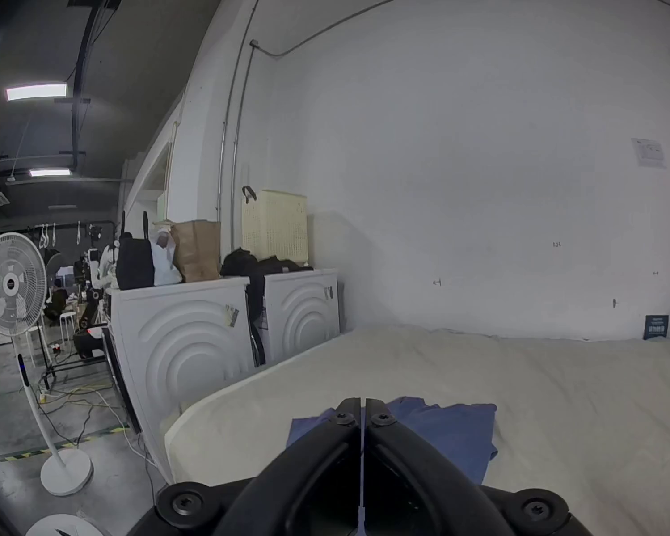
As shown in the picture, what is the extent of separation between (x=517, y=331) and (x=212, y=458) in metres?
1.348

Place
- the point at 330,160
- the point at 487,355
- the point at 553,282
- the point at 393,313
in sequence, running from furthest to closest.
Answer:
the point at 330,160, the point at 393,313, the point at 553,282, the point at 487,355

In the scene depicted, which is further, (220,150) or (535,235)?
(220,150)

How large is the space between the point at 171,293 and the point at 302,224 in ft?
3.397

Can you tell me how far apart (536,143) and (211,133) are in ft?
7.361

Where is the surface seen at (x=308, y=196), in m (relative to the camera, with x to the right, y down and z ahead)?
(-0.206, -0.542, 1.887)

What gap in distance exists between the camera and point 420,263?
1.365 meters

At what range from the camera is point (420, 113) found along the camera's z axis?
51.73 inches

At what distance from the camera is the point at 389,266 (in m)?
1.490

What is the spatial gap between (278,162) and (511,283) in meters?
1.991

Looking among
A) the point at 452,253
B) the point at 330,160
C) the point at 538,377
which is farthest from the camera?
the point at 330,160

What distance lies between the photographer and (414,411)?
0.523 metres

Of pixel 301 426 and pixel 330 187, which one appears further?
pixel 330 187

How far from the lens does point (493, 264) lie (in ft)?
3.660

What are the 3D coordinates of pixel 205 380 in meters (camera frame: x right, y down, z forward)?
(-0.516, 0.422, 0.855)

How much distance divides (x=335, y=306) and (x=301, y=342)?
1.150 ft

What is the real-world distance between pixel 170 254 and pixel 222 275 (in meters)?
0.462

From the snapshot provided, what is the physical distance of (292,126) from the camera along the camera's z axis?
1996 mm

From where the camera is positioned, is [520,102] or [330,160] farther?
[330,160]

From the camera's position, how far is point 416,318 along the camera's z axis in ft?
4.548

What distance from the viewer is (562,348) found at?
2.400 feet

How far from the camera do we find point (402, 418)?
0.500 metres

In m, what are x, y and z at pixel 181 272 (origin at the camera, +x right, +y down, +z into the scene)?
(-0.611, 0.008, 0.905)
